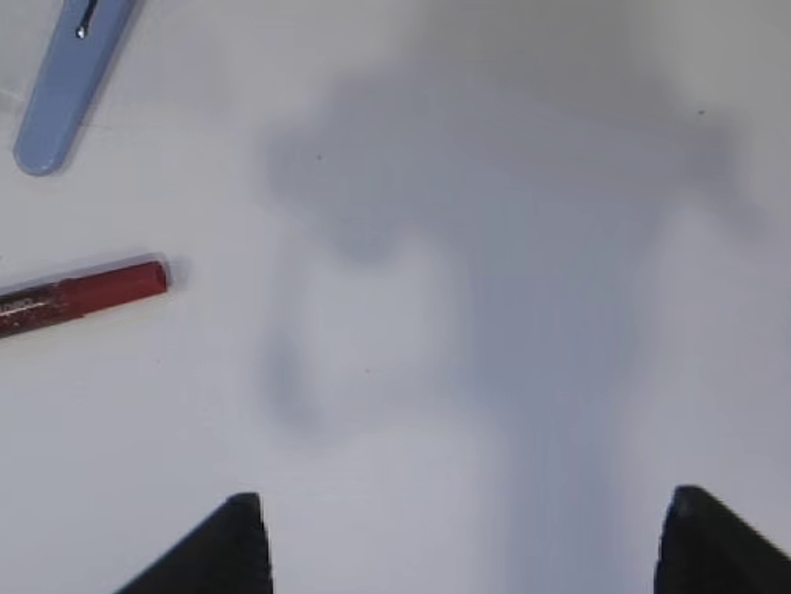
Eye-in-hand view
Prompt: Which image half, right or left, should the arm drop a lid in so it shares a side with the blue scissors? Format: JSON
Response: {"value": "left"}

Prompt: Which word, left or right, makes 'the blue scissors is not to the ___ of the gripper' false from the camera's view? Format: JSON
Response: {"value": "left"}

